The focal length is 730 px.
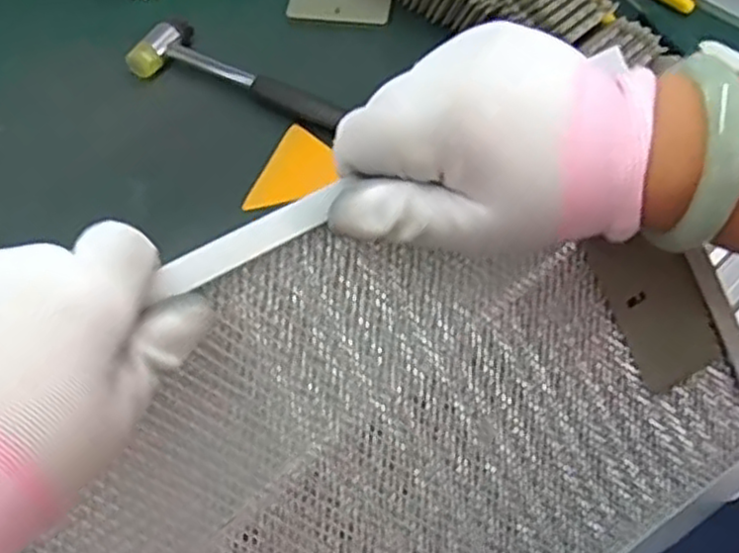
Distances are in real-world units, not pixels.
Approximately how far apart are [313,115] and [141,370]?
0.355 m

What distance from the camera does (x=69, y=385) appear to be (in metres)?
0.193

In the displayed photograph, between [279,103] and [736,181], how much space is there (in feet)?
1.193

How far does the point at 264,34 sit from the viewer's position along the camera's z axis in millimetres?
604

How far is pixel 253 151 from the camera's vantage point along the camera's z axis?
54.2 centimetres

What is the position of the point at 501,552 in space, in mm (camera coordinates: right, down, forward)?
(57, 119, 316)

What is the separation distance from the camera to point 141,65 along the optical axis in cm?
57.9

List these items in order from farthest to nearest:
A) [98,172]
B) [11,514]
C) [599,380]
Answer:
1. [98,172]
2. [599,380]
3. [11,514]

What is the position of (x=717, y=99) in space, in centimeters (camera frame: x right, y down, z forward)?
(12.2, -6.2, 26.4)

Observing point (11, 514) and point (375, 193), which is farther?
point (375, 193)

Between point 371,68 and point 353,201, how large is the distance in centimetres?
33.5

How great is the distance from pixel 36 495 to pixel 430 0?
1.731 ft

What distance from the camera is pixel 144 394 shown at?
0.225 metres

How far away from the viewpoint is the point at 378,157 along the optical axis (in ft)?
0.872

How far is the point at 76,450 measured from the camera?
197 millimetres

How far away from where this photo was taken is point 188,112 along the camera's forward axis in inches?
22.33

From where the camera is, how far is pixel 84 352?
0.653ft

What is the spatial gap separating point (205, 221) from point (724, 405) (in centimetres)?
33.8

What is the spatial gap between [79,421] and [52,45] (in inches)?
20.26

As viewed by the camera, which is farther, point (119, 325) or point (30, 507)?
point (119, 325)

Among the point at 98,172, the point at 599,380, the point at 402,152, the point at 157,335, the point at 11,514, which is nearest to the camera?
the point at 11,514

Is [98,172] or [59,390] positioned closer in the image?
[59,390]

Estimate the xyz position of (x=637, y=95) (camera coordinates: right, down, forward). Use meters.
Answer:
(0.096, -0.065, 0.270)
